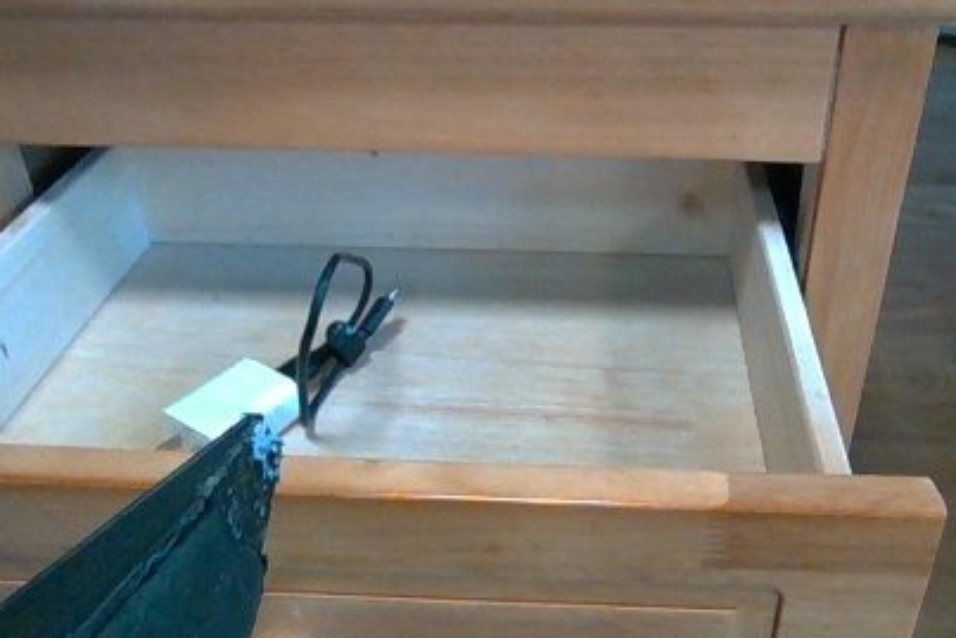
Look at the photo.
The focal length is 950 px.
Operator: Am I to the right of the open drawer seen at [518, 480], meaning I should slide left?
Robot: yes
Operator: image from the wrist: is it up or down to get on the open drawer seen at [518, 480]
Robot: down
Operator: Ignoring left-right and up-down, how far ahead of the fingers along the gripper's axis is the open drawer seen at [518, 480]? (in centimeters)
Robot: 10.6 centimeters
